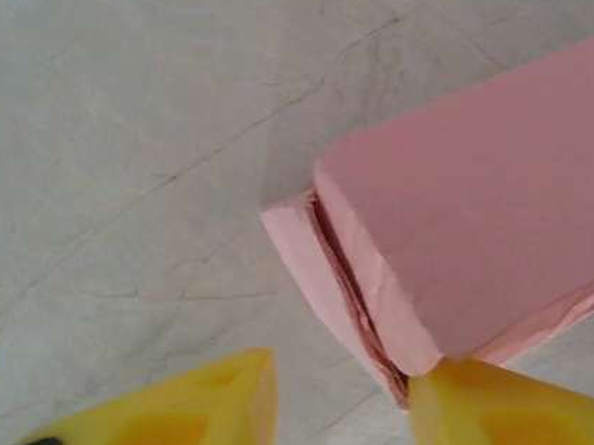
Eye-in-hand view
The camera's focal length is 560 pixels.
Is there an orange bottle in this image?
No.
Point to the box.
x=574, y=209
